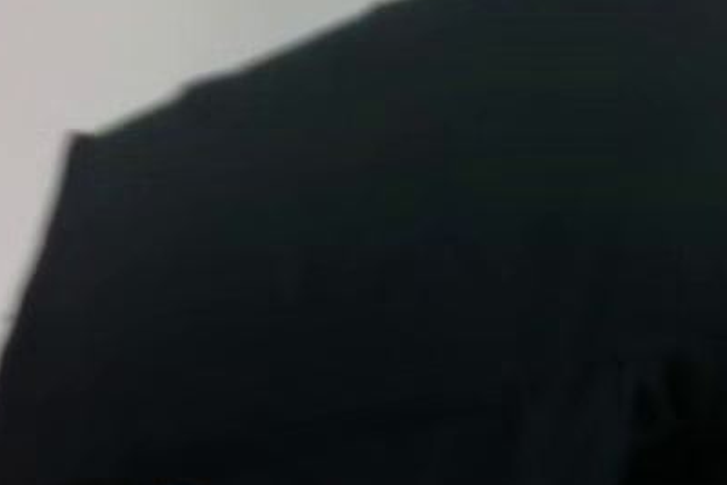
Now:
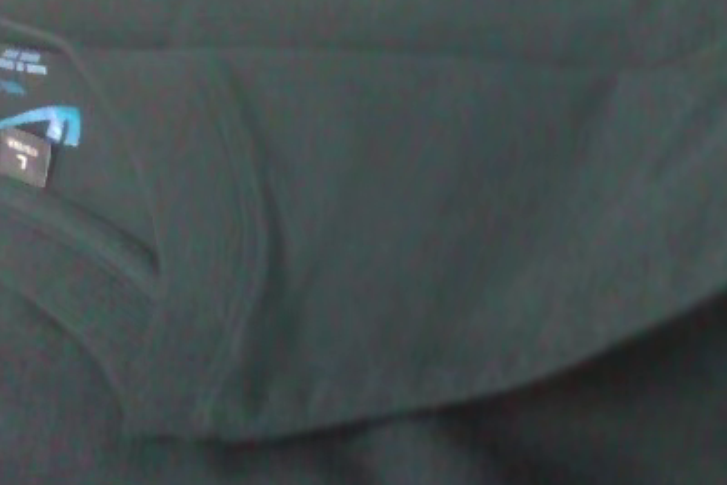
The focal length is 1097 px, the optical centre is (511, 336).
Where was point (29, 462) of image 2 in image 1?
out of view
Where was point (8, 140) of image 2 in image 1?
out of view
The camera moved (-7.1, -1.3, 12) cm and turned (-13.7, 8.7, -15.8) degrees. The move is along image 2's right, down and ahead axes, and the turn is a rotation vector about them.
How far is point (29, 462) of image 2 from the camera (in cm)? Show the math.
Match in image 1: out of view, so can't triangulate
Estimated depth ≈ 28.7 cm
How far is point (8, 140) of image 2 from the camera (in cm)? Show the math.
Match in image 1: out of view, so can't triangulate
Estimated depth ≈ 33.1 cm
